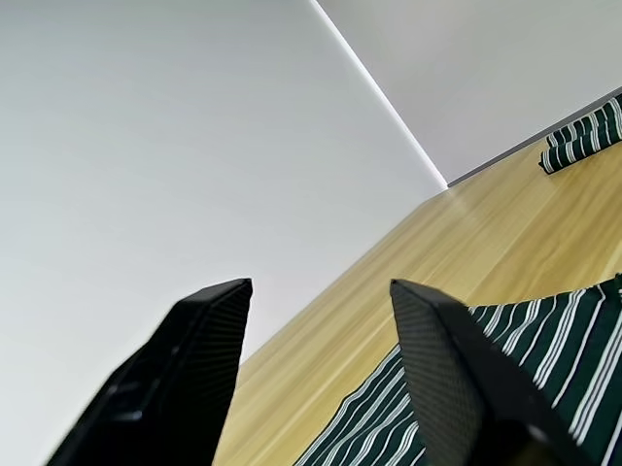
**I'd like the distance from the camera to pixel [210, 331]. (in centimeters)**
~7 centimeters

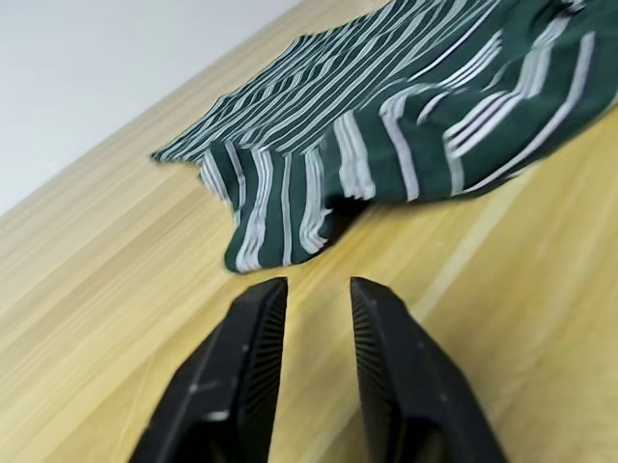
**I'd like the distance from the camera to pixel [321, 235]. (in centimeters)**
~15 centimeters

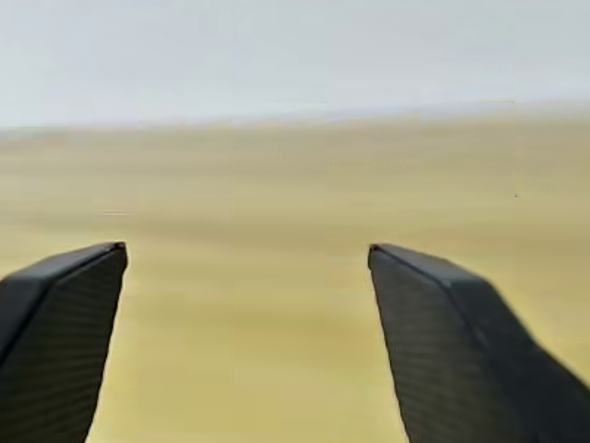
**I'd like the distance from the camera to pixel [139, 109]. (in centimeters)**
~57 centimeters

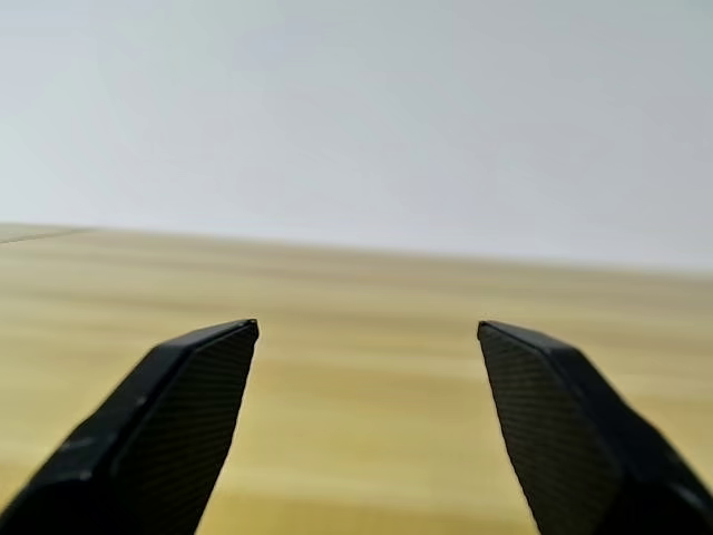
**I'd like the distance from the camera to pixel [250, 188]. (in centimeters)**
~53 centimeters

